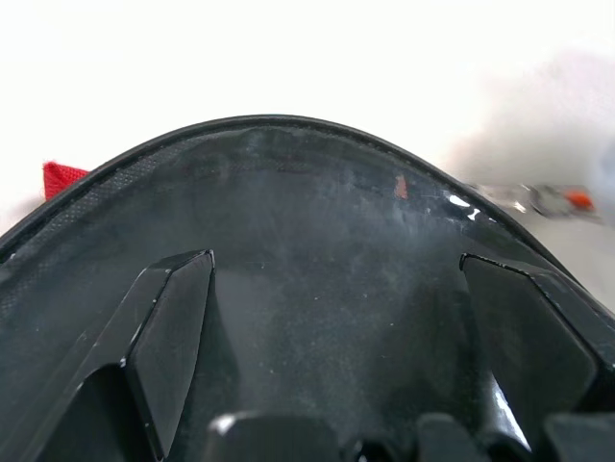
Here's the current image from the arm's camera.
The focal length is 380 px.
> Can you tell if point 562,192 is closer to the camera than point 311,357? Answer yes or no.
No.
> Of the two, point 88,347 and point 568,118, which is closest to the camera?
Point 88,347.
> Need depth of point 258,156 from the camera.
12.2 centimetres.
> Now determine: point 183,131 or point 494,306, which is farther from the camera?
Point 183,131.
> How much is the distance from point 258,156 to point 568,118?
14.9 centimetres.
